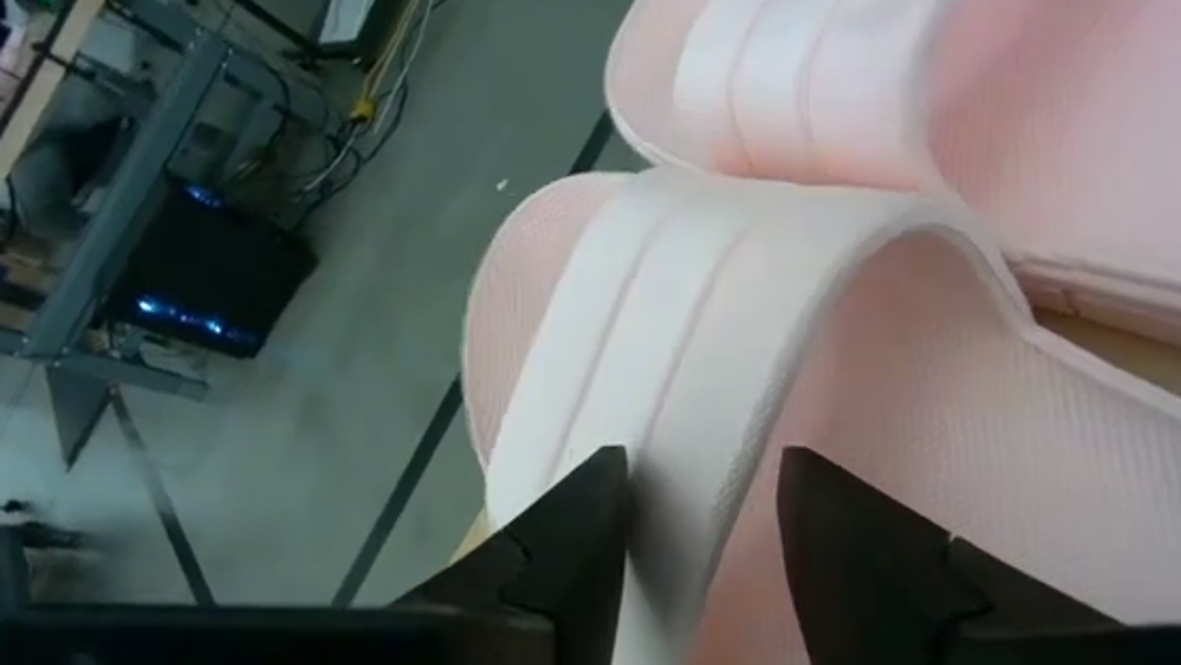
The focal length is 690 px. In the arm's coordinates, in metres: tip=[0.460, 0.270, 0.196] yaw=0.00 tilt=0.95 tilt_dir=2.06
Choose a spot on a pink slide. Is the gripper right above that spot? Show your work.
Pink slide: at (719, 319)
Spot straight below the gripper: (707, 482)
Error right in the picture ≈ 0.012 m
Error up in the picture ≈ 0.019 m
Picture right, in the arm's axes = (cos(yaw), sin(yaw)) = (cos(0.00), sin(0.00)) = (1.000, 0.000)
Picture up, in the arm's axes = (-sin(yaw), cos(yaw)) = (0.000, 1.000)
Move = error right × picture right + error up × picture up = 0.012 × (1.000, 0.000) + 0.019 × (0.000, 1.000) = (0.012, 0.019) m
Target = tip + move = (0.460, 0.270) + (0.012, 0.019) = (0.472, 0.289) m
Length of the move = √(0.012² + 0.019²) = 0.022 m
Lined up (within 0.02 m)? 0.022 ≥ 0.02, so no
